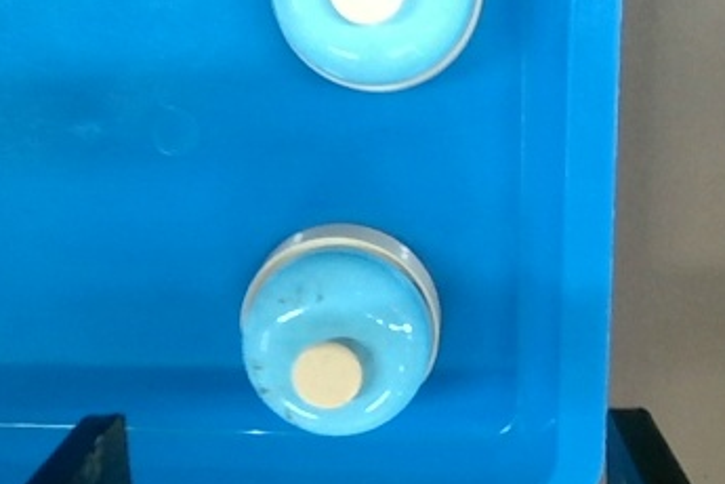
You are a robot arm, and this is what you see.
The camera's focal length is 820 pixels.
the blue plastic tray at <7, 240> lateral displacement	13 centimeters left
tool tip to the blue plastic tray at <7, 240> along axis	11 centimeters
